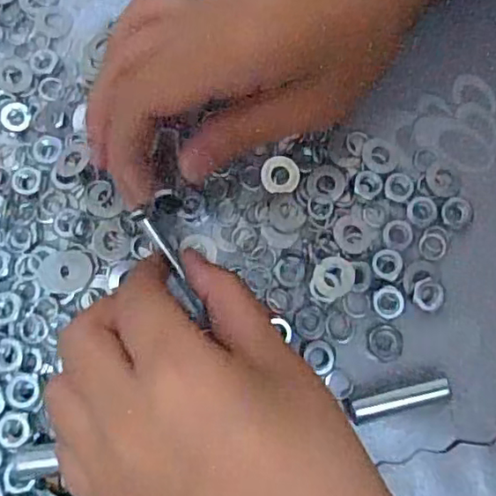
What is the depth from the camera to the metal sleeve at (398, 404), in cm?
23.0
